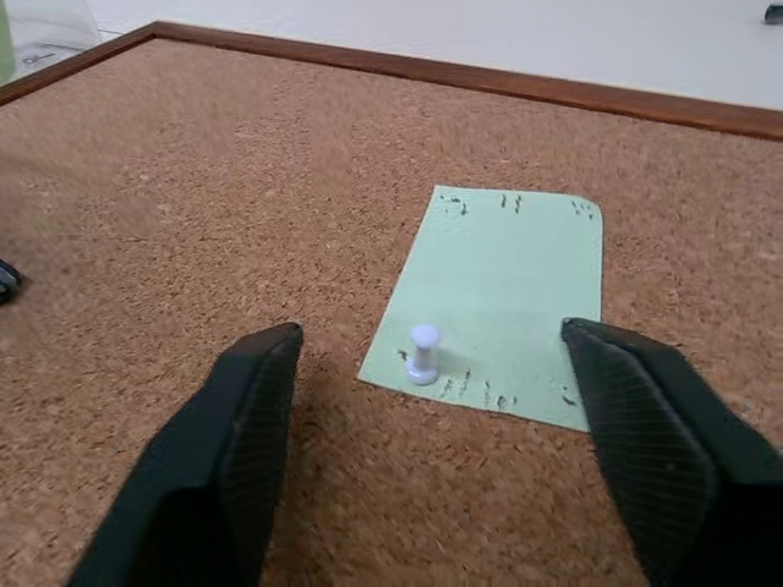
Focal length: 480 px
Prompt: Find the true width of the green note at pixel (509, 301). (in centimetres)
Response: Width-wise, the green note at pixel (509, 301) comes in at 5.0 centimetres.

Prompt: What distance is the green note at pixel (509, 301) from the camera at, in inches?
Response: In this image, the depth of the green note at pixel (509, 301) is roughly 4.6 inches.

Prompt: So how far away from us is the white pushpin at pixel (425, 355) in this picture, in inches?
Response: The white pushpin at pixel (425, 355) lies at roughly 4.0 inches from the camera.

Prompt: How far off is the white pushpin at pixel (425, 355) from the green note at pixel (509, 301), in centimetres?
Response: The estimated distance from the white pushpin at pixel (425, 355) to the green note at pixel (509, 301) is 3.0 centimetres.

